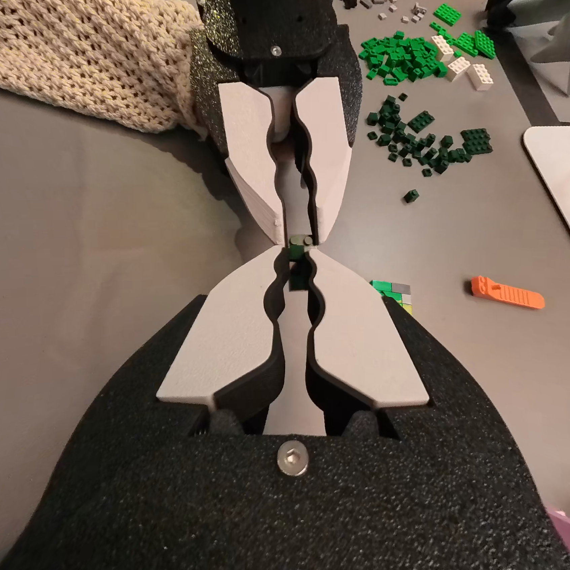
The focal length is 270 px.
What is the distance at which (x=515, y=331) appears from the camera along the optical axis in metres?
0.230

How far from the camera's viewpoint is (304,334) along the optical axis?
0.207 metres

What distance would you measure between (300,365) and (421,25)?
463 millimetres

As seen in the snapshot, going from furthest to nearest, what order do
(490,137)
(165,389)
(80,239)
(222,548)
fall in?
(490,137) > (80,239) > (165,389) > (222,548)

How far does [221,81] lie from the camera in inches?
5.55

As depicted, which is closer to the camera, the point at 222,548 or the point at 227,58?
the point at 222,548

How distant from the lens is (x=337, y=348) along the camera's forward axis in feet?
0.250

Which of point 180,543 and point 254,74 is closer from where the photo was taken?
point 180,543

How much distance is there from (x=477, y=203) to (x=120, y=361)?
0.343 m

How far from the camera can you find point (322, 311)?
0.088 meters

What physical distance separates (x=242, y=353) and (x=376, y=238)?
0.199 meters

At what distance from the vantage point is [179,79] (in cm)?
18.4

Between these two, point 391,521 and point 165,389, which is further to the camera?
point 165,389

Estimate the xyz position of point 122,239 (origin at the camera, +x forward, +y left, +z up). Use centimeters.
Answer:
(20.9, 12.3, 3.6)

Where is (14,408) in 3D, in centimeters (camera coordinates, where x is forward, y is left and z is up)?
(17.2, 16.0, -7.3)

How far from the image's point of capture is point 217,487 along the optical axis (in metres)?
0.048

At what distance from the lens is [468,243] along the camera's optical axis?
0.250 m

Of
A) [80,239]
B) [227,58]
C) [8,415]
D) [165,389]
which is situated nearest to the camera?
[165,389]

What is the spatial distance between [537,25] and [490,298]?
1.573 feet

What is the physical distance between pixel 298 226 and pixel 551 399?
25.1cm

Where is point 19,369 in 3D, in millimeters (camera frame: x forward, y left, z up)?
(178, 164, -52)

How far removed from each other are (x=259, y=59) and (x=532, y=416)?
0.315 metres

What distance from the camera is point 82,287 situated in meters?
0.196
